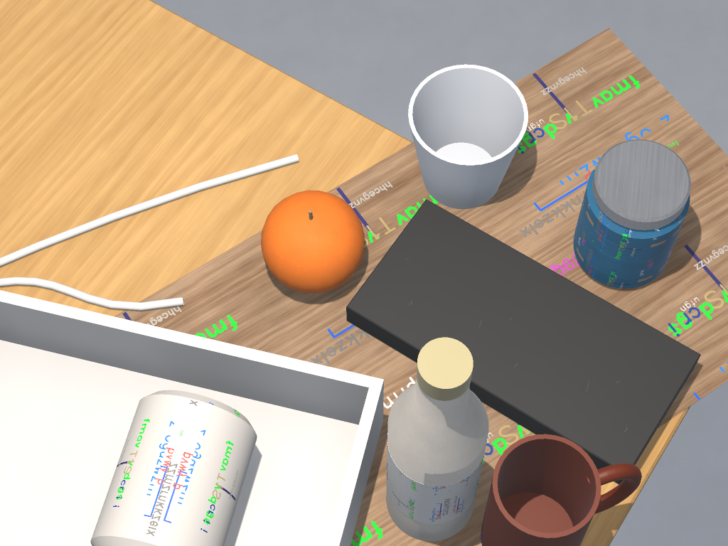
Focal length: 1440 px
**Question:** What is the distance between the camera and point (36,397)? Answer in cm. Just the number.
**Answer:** 100.5

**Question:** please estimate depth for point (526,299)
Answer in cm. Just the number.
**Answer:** 101.3

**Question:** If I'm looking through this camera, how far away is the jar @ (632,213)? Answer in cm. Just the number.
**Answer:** 95.6

